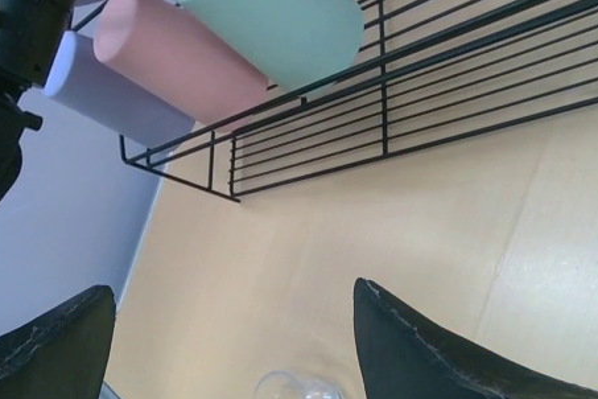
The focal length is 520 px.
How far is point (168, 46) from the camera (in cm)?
38.5
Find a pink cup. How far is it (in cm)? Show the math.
Location: (149, 40)
Edge pixels: (103, 12), (255, 105)
Apparent span = √((255 − 103)² + (105 − 12)²) = 178 px
Actual span ≈ 13.9 cm
Depth = focal length × actual span ÷ apparent span = 520 × 13.9 ÷ 178 = 40.6 cm
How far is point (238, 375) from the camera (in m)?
0.594
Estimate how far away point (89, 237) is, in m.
0.781
